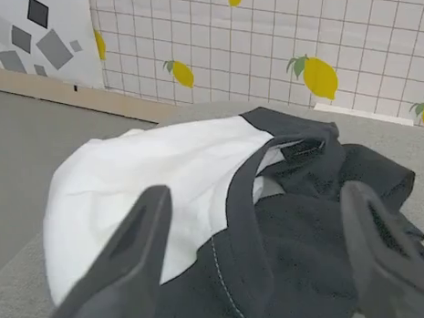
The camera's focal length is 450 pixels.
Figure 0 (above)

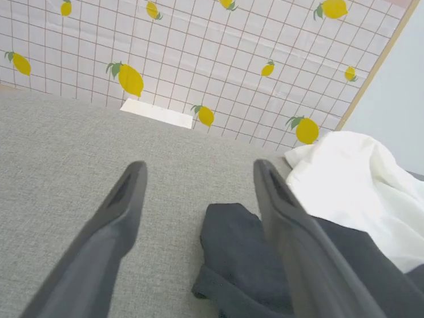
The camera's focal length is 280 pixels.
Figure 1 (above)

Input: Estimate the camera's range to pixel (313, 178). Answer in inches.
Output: about 13.1in
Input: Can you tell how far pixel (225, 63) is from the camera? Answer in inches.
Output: about 32.2in
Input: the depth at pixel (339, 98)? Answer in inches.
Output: about 34.6in
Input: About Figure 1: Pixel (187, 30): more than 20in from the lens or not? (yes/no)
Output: yes
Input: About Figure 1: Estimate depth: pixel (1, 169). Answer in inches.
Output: about 8.9in
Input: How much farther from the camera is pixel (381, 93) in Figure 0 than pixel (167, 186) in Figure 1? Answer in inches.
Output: 27.2in
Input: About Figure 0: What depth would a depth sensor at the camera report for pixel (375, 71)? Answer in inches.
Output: about 37.1in
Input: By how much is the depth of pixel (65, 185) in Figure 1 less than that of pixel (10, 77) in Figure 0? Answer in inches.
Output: 43.8in
